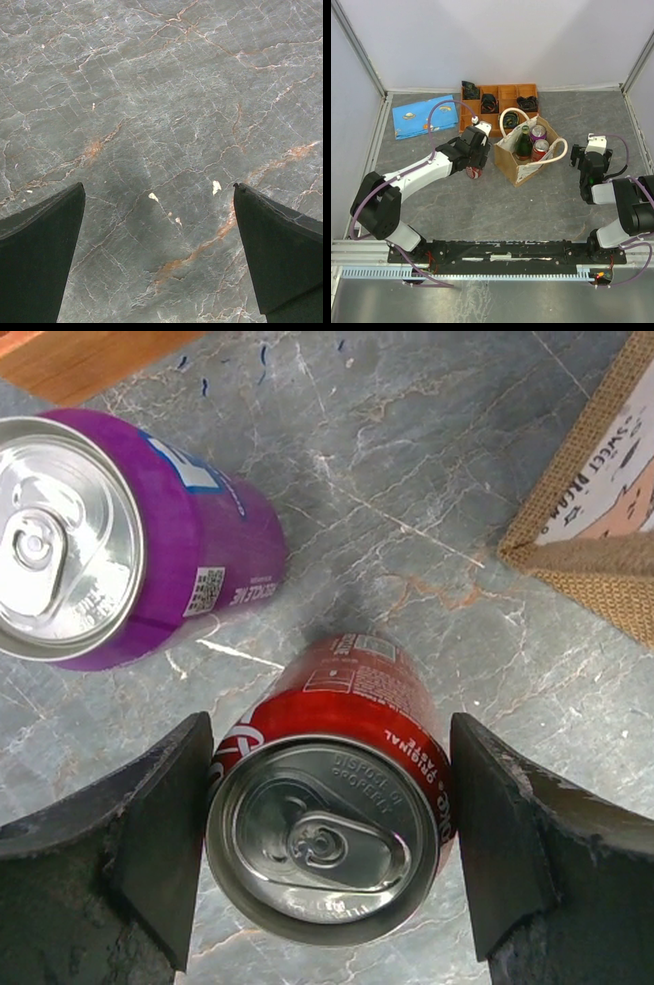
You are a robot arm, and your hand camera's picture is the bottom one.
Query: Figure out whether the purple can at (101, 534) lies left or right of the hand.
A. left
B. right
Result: A
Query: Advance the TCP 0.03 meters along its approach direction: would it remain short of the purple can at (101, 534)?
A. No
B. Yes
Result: A
